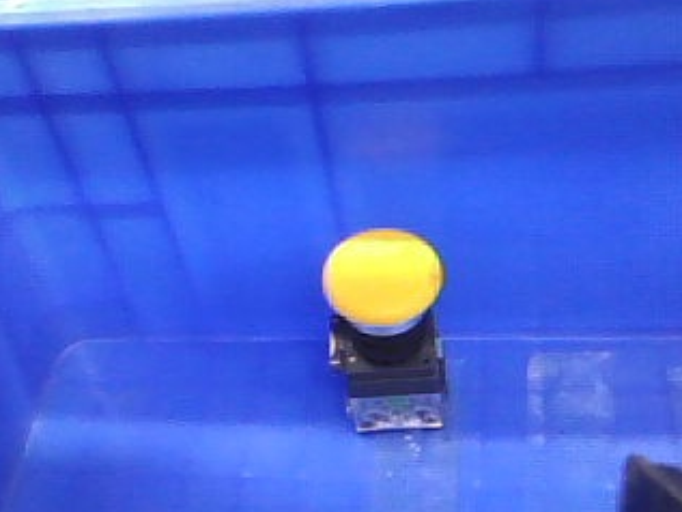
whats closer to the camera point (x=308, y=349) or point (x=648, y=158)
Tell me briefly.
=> Of point (x=308, y=349) and point (x=648, y=158), nearest the camera position is point (x=648, y=158).
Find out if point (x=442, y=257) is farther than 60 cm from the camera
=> nope
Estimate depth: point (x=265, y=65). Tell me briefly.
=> Point (x=265, y=65) appears at a camera distance of 31.3 cm.
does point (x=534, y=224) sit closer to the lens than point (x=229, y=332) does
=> yep
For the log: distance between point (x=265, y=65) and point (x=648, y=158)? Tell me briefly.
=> A string stretched from point (x=265, y=65) to point (x=648, y=158) would measure 11.9 cm.
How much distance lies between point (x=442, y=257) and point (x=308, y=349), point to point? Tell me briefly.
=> The distance of point (x=442, y=257) from point (x=308, y=349) is about 7.1 cm.
